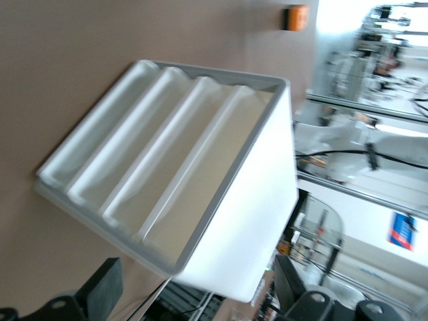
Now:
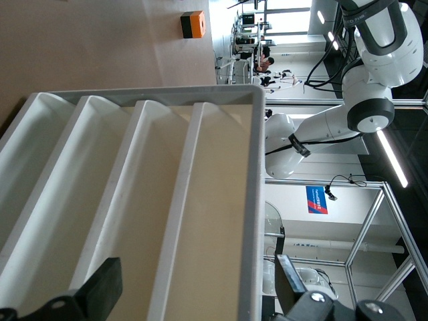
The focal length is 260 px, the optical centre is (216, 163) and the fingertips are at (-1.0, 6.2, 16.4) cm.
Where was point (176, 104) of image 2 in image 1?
[227, 84]
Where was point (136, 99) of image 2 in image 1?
[199, 75]
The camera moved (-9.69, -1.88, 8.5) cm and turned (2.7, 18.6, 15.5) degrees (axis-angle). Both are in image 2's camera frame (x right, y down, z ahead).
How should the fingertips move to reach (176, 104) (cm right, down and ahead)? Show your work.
In image 1: (227, 84)
Lens distortion: small
Corrected for the turn = (227, 84) rotated by (-2.7, -18.6, -15.5) degrees = (121, 105)
Shift in x = 121 − 176 = -55 px
Pixels from centre = 121 − 216 = -95 px
Depth = (focal length × move right − pixels from centre × move ahead) ÷ shift = (260 × (-9.69) − (-95) × 8.5) ÷ (-55) = (-2519.4 − (-807.5)) ÷ (-55) = -1711.9 ÷ (-55) = 31.1 cm
Right of the camera = (x − centre x) × depth ÷ focal length = (176 − 216) × 31.1 ÷ 260 = -4.8 cm
Down from the camera = (y − centre y) × depth ÷ focal length = (104 − 163) × 31.1 ÷ 260 = -7.1 cm
Offset = (right, down, depth) − fingertips = (-4.8, -7.1, 31.1) − (-1.0, 6.2, 16.4) = (-3.8, -13.3, 14.7) cm
Is that point where the fingertips would close? no
